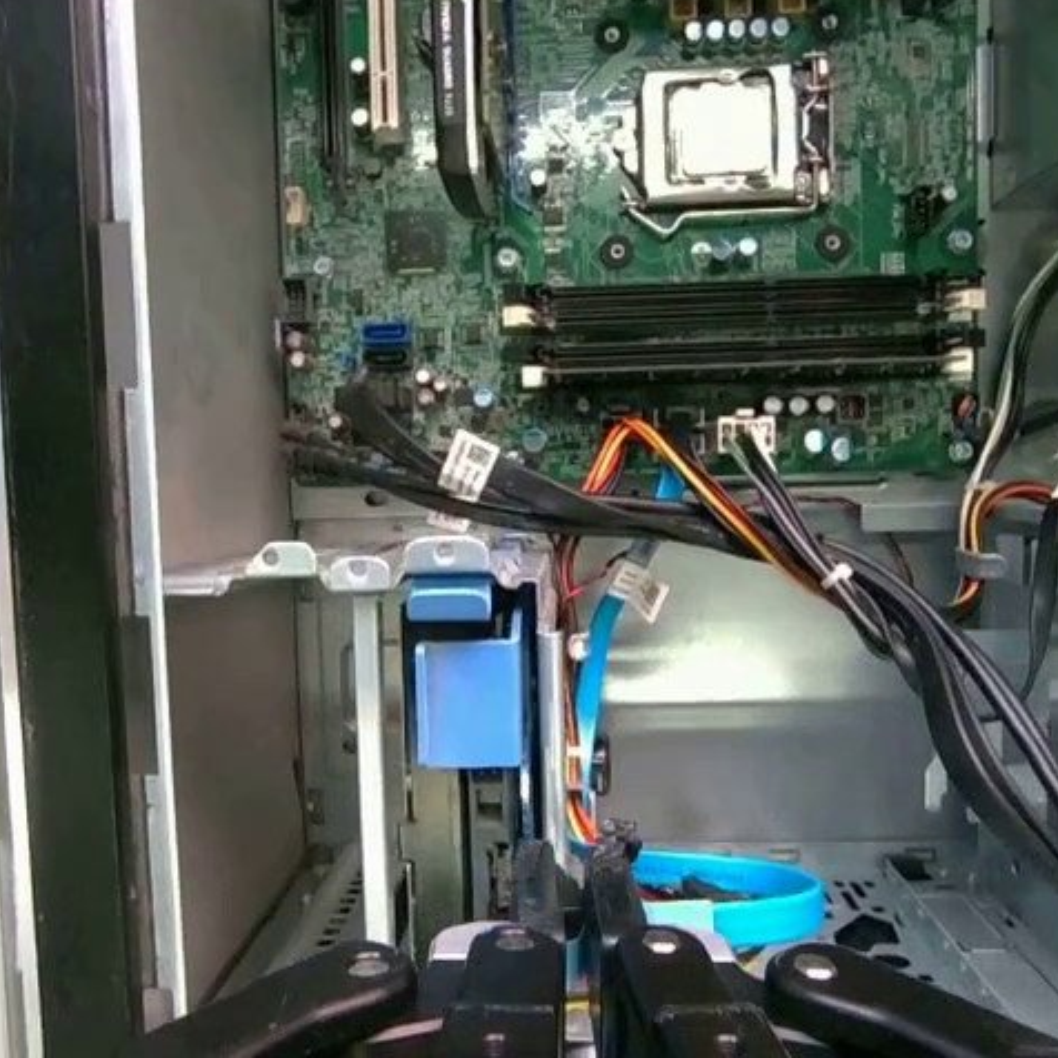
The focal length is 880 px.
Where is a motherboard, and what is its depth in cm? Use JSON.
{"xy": [574, 212], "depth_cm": 30.9}
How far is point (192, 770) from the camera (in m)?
0.233
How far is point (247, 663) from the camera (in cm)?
28.2
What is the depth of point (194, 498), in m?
0.235
